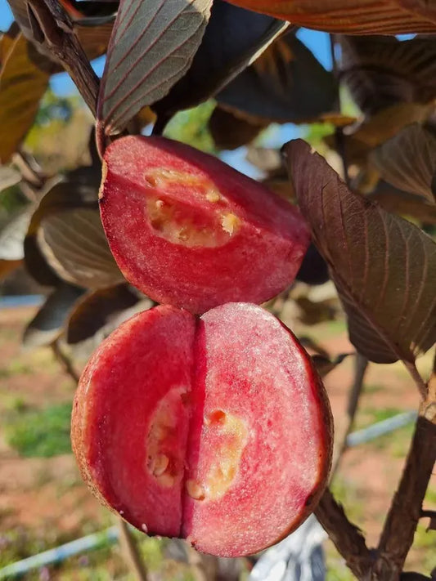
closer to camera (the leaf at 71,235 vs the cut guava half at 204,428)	The cut guava half
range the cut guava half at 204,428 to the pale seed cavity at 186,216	6.1 centimeters
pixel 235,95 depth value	37.1 centimeters
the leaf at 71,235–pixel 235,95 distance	8.5 centimeters
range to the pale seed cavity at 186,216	27.8 centimeters
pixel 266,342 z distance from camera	25.9 centimeters
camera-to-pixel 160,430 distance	26.7 centimeters
